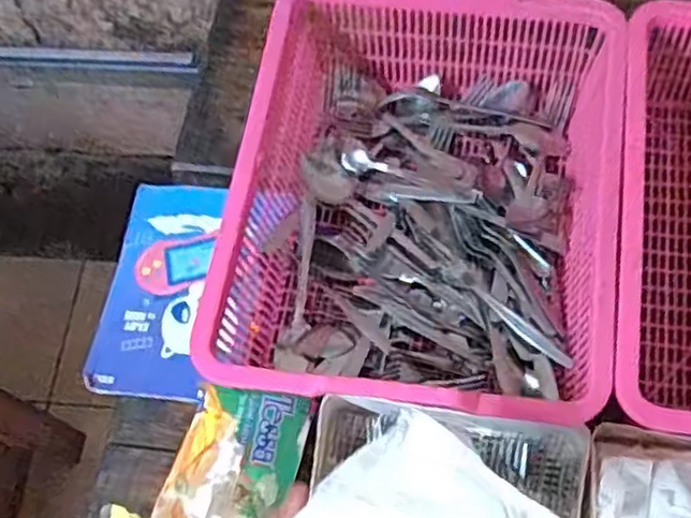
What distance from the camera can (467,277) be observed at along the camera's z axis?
64.8 centimetres

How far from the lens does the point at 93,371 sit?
0.680 meters

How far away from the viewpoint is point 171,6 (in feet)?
4.619

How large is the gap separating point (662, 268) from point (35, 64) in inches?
52.37

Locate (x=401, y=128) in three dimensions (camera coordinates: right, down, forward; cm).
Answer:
(5.8, -12.4, 74.9)

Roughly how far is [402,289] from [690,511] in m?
0.297

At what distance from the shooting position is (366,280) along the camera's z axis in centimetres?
67.4

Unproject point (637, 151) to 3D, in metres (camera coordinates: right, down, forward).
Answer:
(0.237, -0.084, 0.597)

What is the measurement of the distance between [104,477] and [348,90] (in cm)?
42.7

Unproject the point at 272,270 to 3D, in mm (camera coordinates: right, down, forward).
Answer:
(-63, 14, 685)

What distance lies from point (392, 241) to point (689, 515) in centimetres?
33.6

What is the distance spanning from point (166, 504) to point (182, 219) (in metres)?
0.288

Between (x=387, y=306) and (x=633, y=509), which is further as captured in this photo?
(x=387, y=306)

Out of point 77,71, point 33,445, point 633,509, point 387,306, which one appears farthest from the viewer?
point 77,71

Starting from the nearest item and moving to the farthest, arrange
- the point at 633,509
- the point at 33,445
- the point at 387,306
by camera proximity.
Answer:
the point at 633,509, the point at 387,306, the point at 33,445

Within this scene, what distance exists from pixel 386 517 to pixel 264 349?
0.884 feet

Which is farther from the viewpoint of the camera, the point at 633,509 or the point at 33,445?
the point at 33,445

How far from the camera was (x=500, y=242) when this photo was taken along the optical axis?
26.19 inches

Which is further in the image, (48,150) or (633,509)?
(48,150)

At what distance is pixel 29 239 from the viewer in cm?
174.6

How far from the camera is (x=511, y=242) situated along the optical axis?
2.182ft

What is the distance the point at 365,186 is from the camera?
0.714m

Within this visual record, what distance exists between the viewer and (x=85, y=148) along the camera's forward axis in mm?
1673
